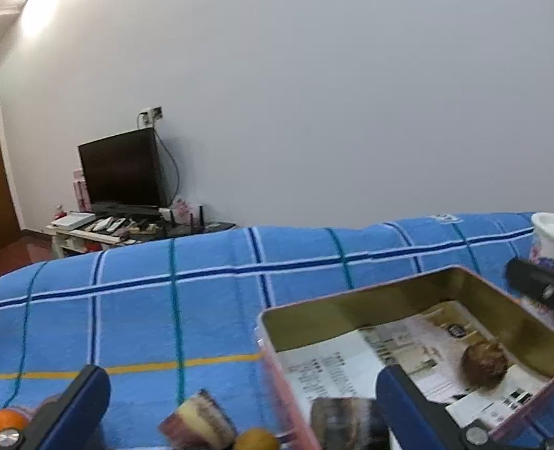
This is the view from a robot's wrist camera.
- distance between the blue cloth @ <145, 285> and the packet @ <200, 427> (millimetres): 158
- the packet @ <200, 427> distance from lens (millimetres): 139
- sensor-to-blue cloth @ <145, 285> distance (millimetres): 266
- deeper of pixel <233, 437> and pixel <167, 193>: pixel <167, 193>
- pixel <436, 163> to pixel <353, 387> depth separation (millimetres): 896
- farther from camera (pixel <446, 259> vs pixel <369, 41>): pixel <369, 41>
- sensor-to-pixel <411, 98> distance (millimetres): 1065
